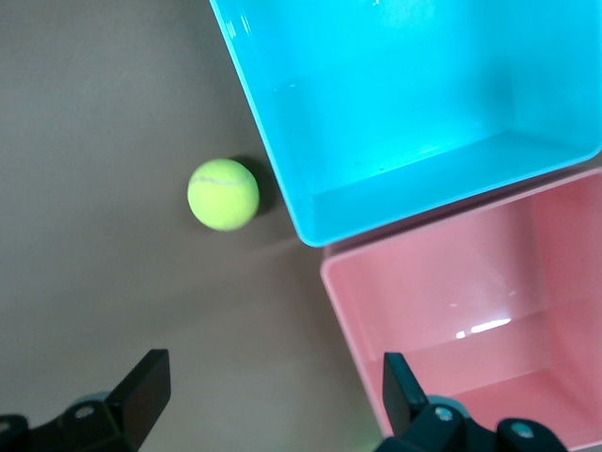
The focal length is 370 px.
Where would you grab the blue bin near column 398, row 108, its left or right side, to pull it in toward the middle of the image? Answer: left
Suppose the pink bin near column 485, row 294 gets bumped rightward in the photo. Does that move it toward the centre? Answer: no
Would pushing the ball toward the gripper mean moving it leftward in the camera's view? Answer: no
